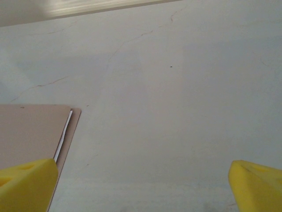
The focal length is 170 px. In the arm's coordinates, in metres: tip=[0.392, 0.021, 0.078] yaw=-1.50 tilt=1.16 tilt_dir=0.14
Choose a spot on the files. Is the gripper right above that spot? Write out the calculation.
Files: pixel (64, 132)
Where the gripper would land: (154, 195)
Offset right in the picture ≈ -0.099 m
Offset up in the picture ≈ 0.067 m
Picture right, in the arm's axes = (cos(yaw), sin(yaw)) = (cos(-1.50), sin(-1.50)) = (0.071, -0.997)
Picture up, in the arm's axes = (-sin(yaw), cos(yaw)) = (0.997, 0.071)
Move = offset right × picture right + offset up × picture up = -0.099 × (0.071, -0.997) + 0.067 × (0.997, 0.071) = (0.060, 0.103) m
New position = tip + move = (0.392, 0.021) + (0.060, 0.103) = (0.452, 0.124) m
Distance to move = √(0.060² + 0.103²) = 0.119 m
Lined up (within 0.02 m)? 0.119 ≥ 0.02, so no
